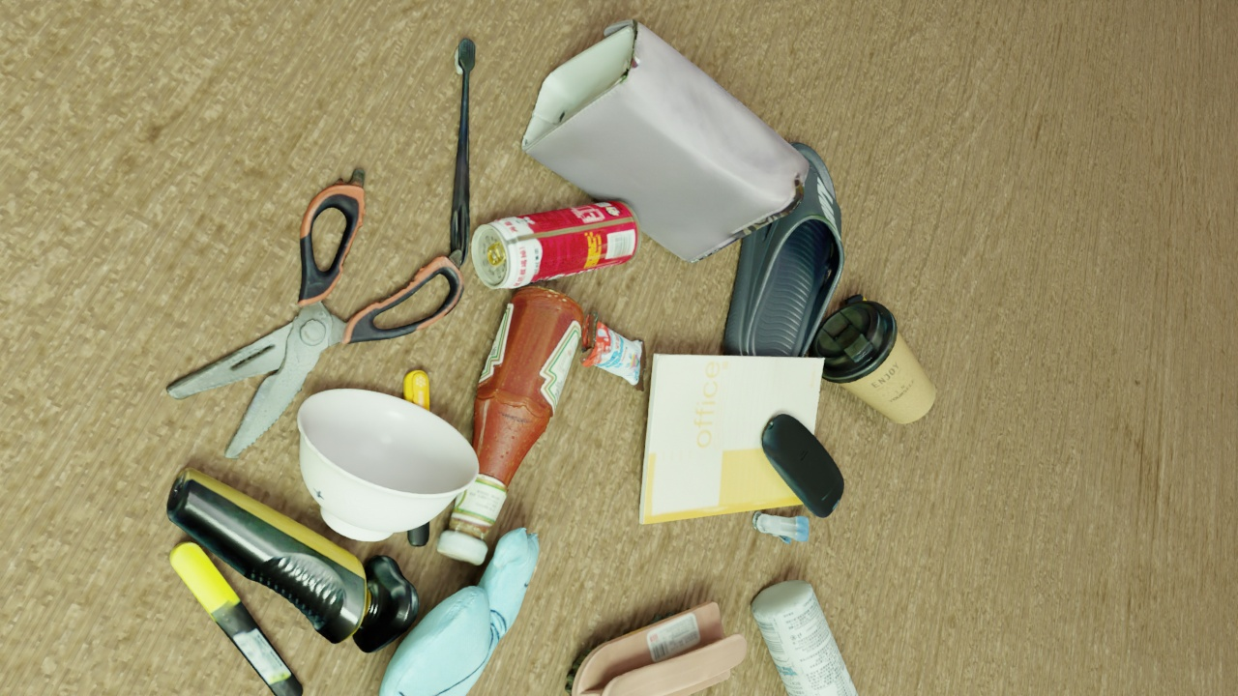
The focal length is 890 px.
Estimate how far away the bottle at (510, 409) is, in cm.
64.9
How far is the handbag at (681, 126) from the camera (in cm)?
73.1
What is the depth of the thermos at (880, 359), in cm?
90.3
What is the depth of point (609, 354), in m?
0.713
